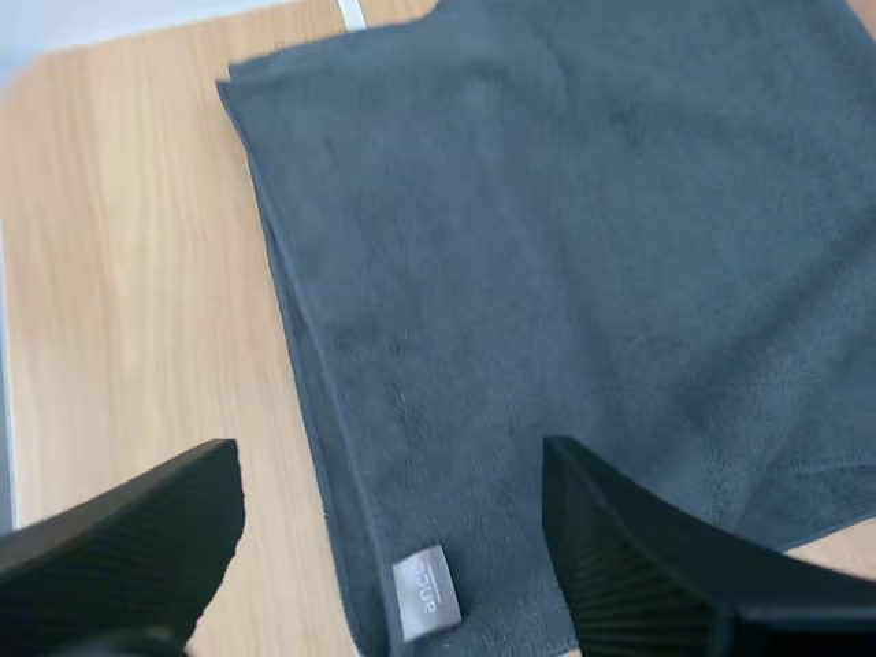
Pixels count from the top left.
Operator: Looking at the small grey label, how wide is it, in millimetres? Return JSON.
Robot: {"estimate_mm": 27}
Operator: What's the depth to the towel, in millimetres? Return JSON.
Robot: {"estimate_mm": 297}
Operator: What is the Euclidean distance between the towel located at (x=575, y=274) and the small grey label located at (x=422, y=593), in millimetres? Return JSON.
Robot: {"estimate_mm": 183}
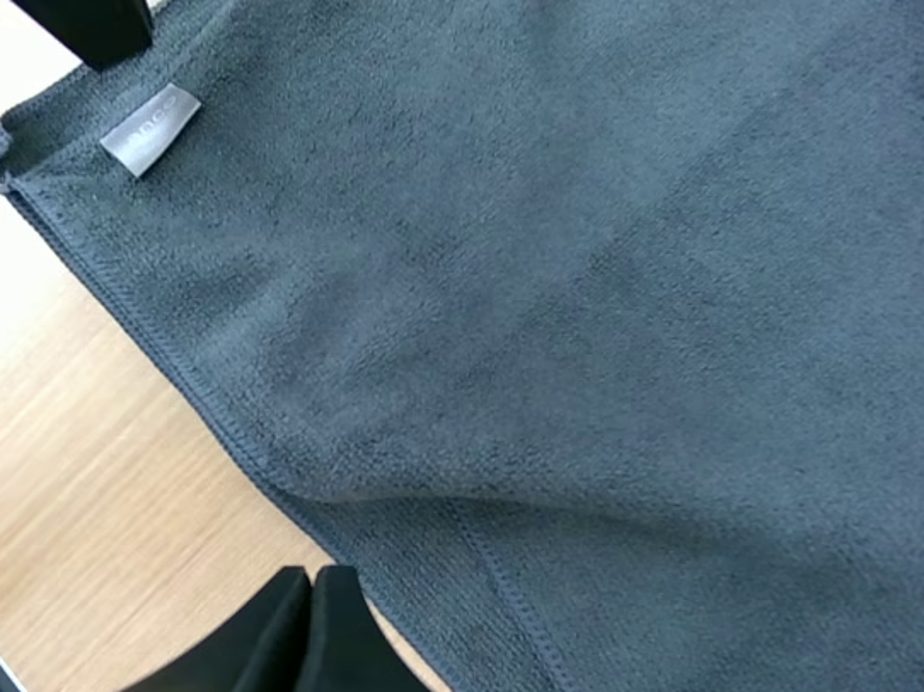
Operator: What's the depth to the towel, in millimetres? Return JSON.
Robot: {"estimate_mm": 205}
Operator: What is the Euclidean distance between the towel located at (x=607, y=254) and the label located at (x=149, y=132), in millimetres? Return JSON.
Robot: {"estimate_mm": 157}
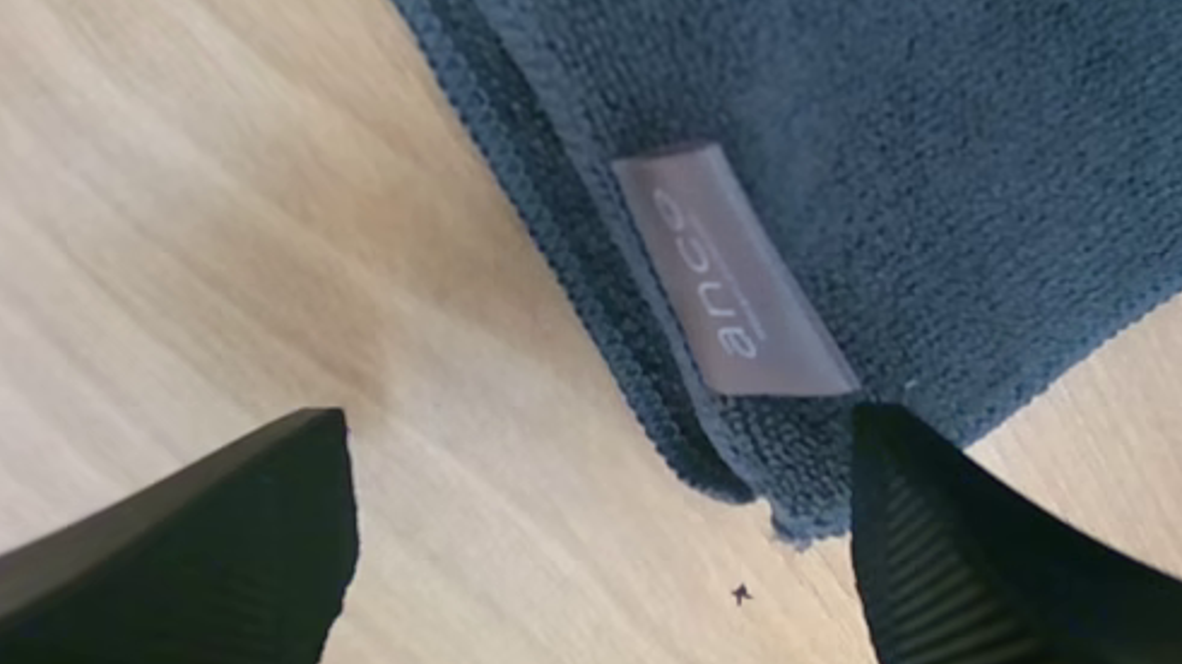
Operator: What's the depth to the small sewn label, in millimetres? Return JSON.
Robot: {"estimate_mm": 129}
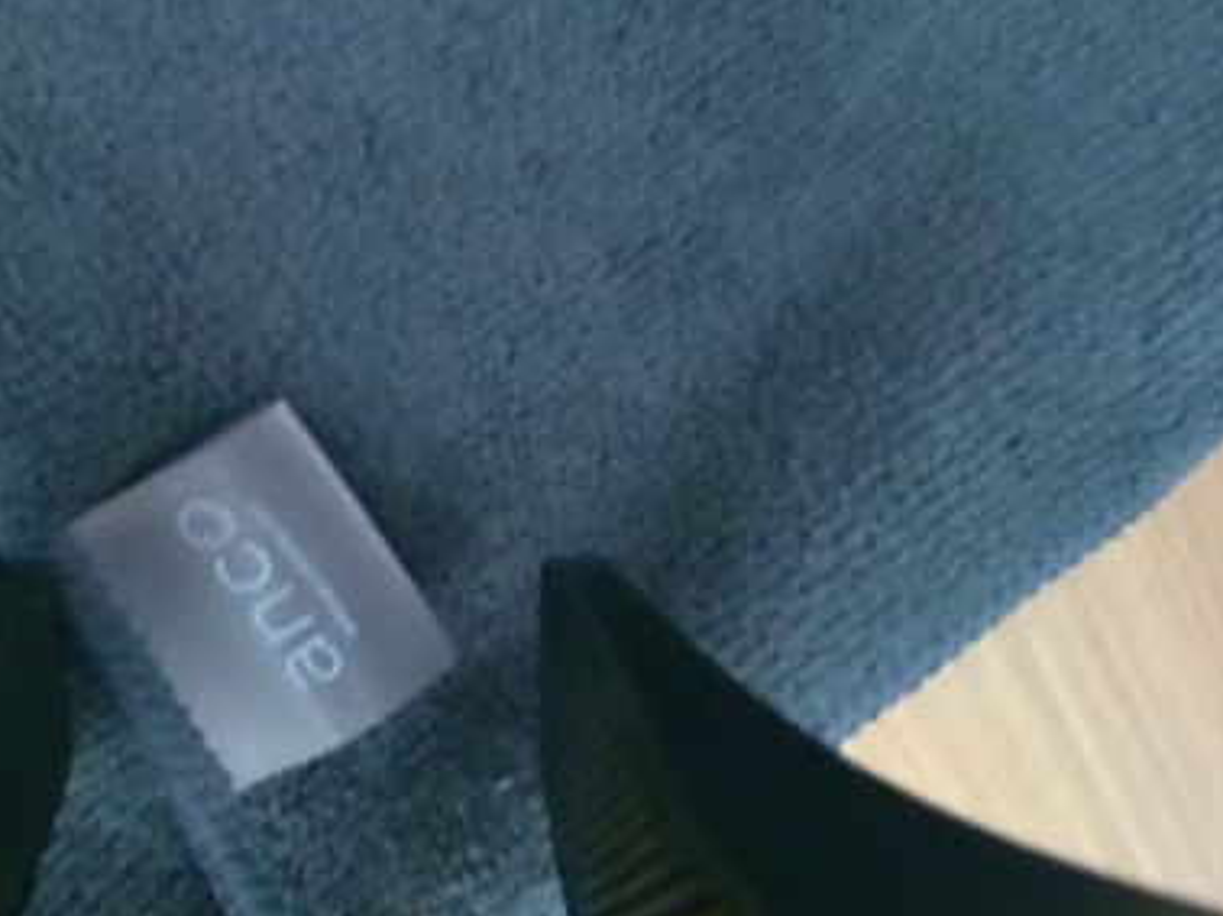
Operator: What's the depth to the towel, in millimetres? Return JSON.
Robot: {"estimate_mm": 115}
